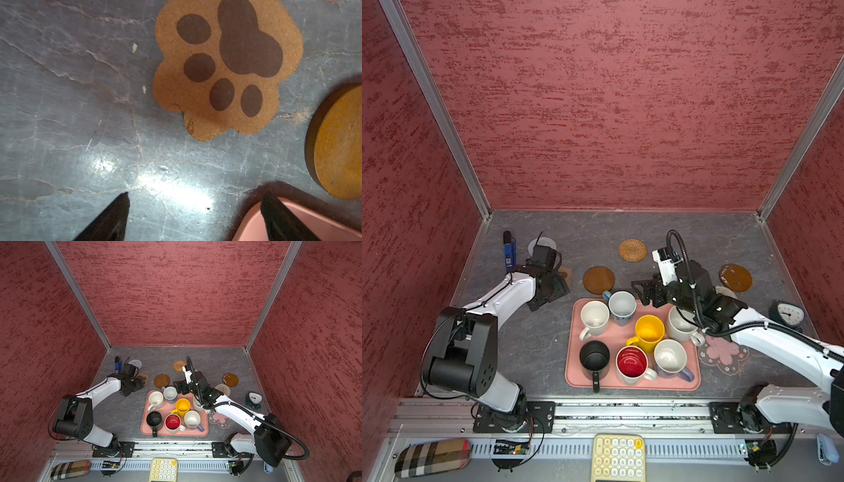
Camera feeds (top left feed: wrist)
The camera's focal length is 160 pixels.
how much further does the gripper need to advance to be level with the paw coaster at (228, 63)
[A] 7.2 centimeters
[B] 1.7 centimeters
[C] 3.5 centimeters
[D] 14.8 centimeters
Answer:
A
What would it take, sideways and vertically, for the arm to point at the paw coaster at (228, 63)?
[A] 2.8 centimeters left, 6.1 centimeters up
[B] 2.8 centimeters left, 6.1 centimeters down
[C] 2.8 centimeters right, 6.1 centimeters up
[D] 2.8 centimeters right, 6.1 centimeters down
Answer:
C
